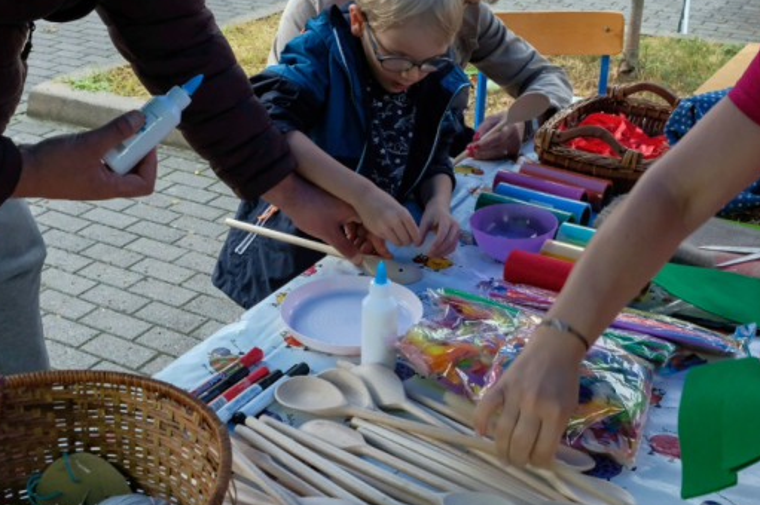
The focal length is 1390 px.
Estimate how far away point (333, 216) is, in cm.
199.4
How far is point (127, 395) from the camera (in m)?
1.517
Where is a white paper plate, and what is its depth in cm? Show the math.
Pixel: (339, 312)
Endpoints: (281, 318), (423, 305)
Span in the image = √((423 - 281)² + (318 - 305)²) = 143 px
True span ≈ 19.1 cm
Depth = focal length · true span / span in the image = 1390 · 19.1 / 143 = 185.7 cm
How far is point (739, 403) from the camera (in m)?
1.455
